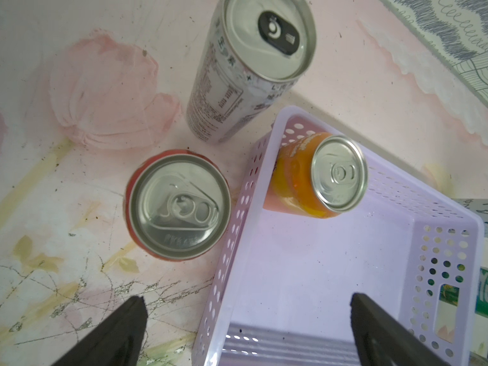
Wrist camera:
Which of the orange can located at (318,185) or the slim can located at (176,204) does not have the other one to its right, from the camera's view?

The orange can.

If the photo were rotated 180 degrees, which side of the slim can located at (176,204) would the orange can located at (318,185) be on, left or right?

Left.

